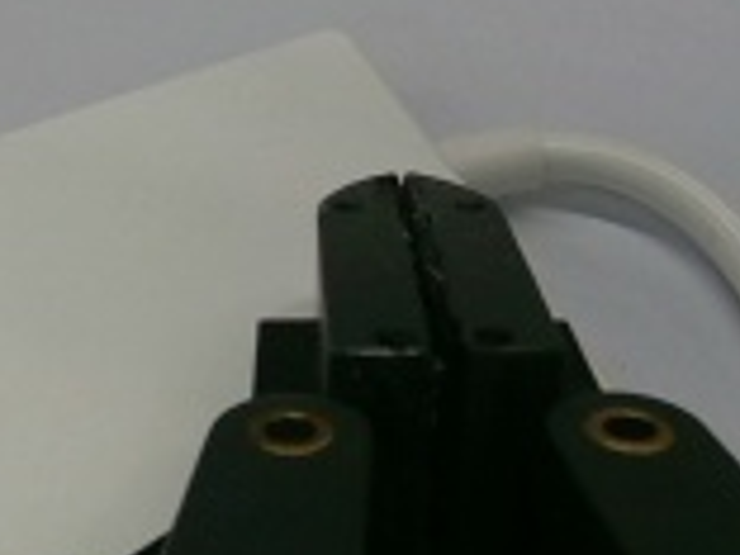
Input: How far from pixel (339,244) is pixel (7,158) in cm? Number only.
Output: 5.8
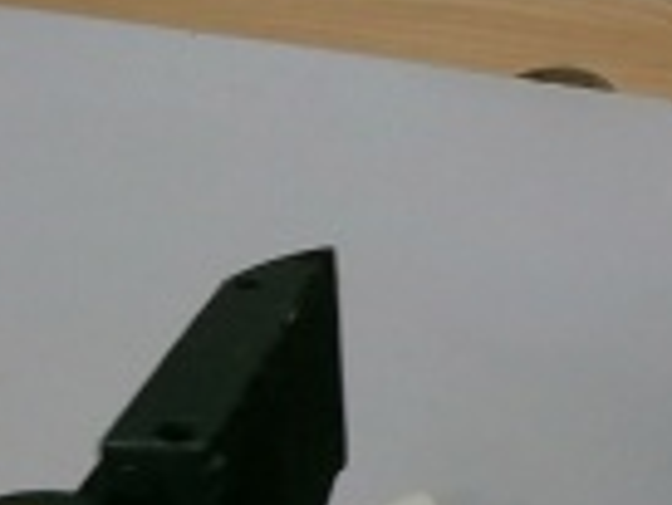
Input: How far from pixel (522,164) is pixel (434,41) in cm? Number only.
Output: 11.7
